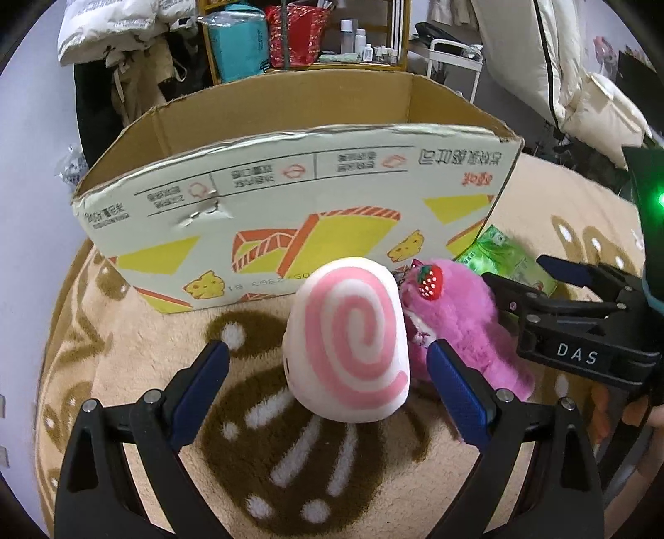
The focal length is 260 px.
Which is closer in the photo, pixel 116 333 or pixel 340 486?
pixel 340 486

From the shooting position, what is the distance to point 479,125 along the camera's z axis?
0.129 meters

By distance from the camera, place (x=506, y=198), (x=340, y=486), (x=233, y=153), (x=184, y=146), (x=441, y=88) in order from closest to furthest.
(x=233, y=153), (x=340, y=486), (x=441, y=88), (x=184, y=146), (x=506, y=198)

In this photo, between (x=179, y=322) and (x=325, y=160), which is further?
(x=179, y=322)

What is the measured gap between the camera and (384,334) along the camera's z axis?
0.356 feet

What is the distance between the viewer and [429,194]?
12.0 centimetres

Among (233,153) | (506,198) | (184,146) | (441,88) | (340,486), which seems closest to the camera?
(233,153)

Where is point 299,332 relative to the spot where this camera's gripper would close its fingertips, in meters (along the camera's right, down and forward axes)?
(-0.012, -0.009, -0.026)

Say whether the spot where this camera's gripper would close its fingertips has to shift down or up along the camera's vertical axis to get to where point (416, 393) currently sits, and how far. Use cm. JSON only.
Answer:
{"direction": "down", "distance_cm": 4.1}

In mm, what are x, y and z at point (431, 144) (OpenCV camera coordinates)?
(45, -54, 94)

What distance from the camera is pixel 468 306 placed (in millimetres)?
115

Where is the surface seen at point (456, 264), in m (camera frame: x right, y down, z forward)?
(0.067, -0.003, 0.122)

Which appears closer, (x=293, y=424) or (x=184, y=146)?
(x=293, y=424)

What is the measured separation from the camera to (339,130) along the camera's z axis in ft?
0.270

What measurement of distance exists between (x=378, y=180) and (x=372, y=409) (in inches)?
3.86

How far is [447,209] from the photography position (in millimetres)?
134

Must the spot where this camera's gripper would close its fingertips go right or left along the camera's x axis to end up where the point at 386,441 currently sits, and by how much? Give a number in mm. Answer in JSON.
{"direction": "right", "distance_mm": 35}

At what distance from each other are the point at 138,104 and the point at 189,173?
924 millimetres

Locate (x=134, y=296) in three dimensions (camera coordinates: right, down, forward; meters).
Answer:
(-0.171, 0.023, 0.178)

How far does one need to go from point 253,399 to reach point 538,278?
211 mm

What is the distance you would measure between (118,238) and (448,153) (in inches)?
6.37

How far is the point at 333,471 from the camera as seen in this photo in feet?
0.372

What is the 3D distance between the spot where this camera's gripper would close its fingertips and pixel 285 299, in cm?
5.2

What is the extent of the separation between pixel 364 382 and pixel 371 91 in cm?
22.8

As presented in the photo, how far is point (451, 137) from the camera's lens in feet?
0.303

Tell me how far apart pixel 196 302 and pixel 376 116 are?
222mm

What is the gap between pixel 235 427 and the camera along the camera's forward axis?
0.125 metres
